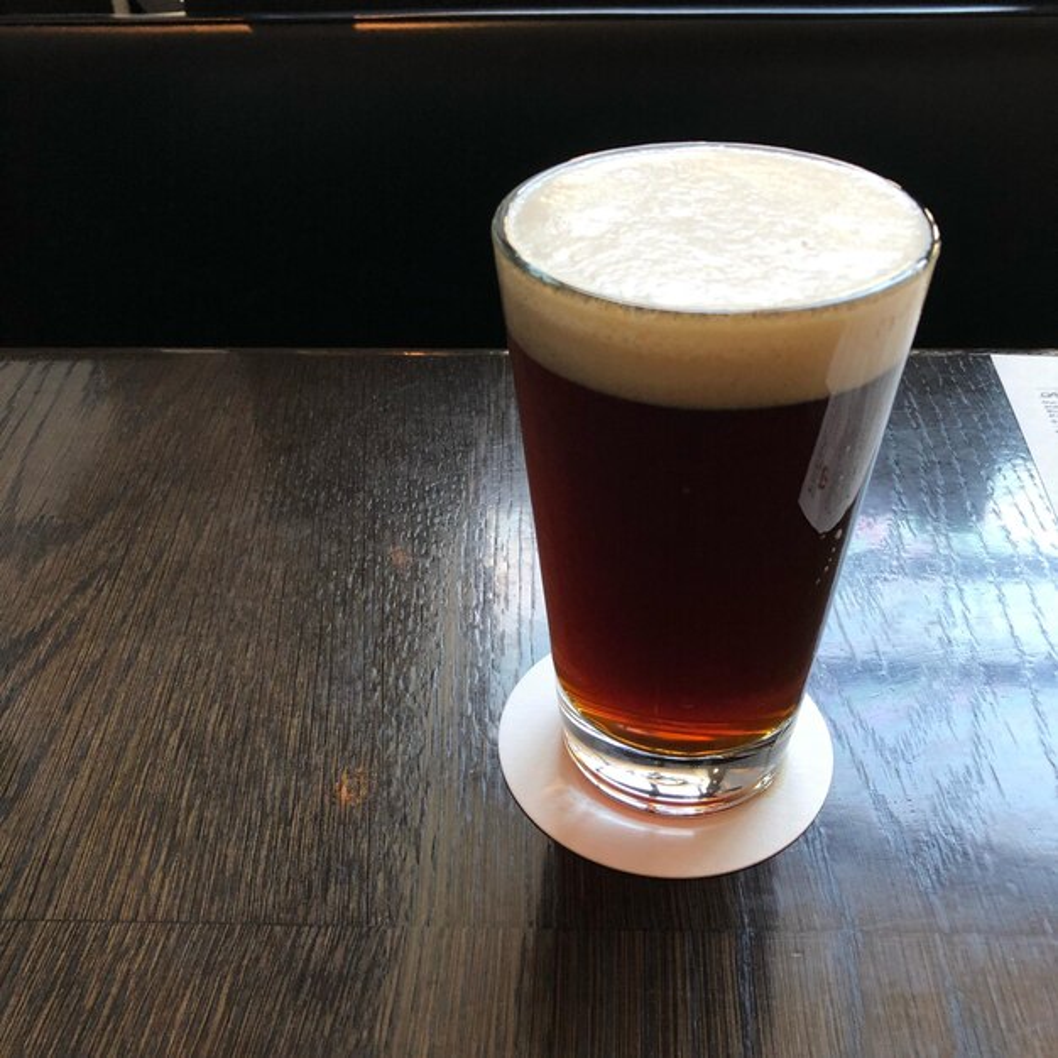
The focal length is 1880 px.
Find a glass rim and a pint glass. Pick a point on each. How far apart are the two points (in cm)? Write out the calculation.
Glass rim: pixel (712, 313), depth ≈ 38.1 cm
Pint glass: pixel (702, 438), depth ≈ 39.8 cm
Offset in the image plane ≈ 2.5 cm
Depth offset = 39.8 - 38.1 = 1.7 cm
Distance = √(offset in the image plane² + depth offset²) = √(2.5² + 1.7²) = 3.0 cm
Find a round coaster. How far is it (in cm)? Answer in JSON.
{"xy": [644, 828], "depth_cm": 46.2}
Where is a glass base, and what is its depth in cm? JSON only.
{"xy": [671, 771], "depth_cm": 46.2}
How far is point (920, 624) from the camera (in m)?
0.527
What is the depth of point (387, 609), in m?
0.535
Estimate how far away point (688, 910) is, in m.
0.440
